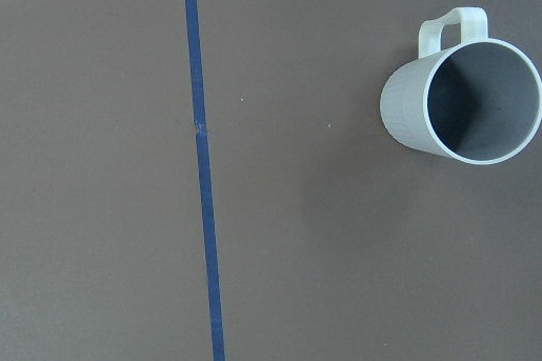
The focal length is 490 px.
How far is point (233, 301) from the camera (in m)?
0.419
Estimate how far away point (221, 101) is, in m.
0.415
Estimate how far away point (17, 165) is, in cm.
41.3
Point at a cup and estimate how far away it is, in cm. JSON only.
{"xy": [465, 102], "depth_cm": 41.0}
